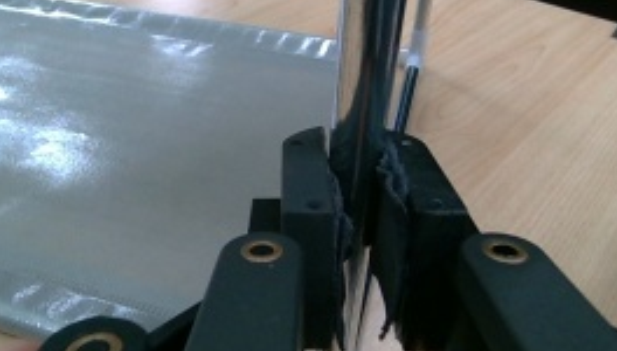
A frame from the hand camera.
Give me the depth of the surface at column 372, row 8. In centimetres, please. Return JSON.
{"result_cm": 8}
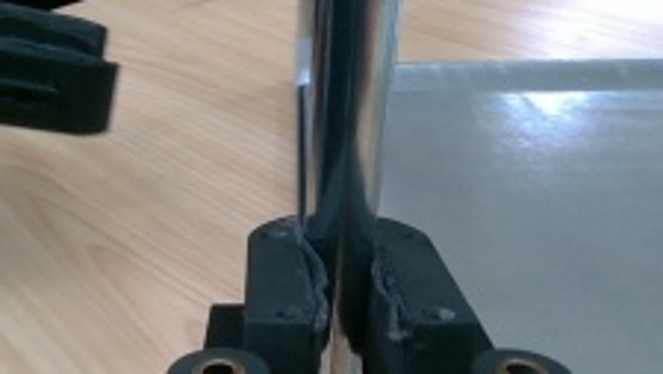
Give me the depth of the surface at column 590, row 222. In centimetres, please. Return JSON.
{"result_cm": 26}
